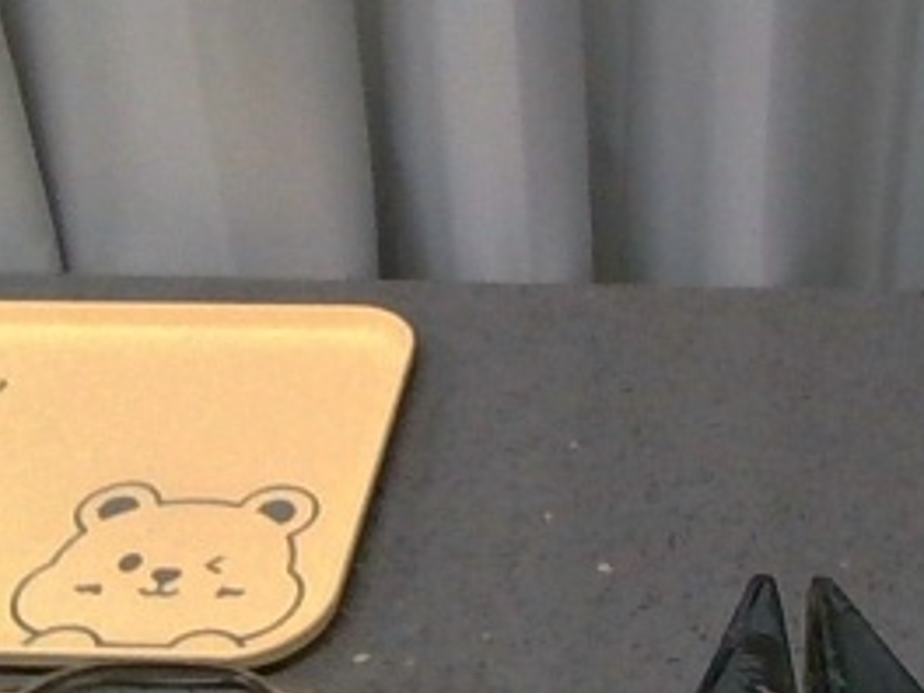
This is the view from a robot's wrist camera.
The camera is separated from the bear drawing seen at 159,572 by 20.4 inches.
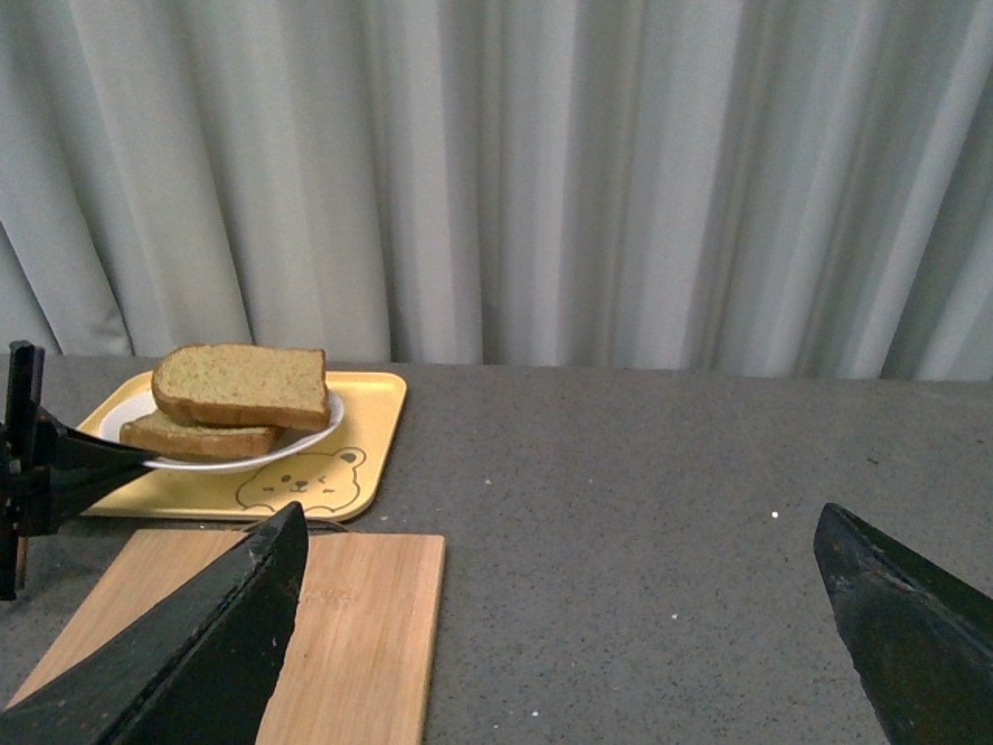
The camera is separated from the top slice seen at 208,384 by 20.7 inches.
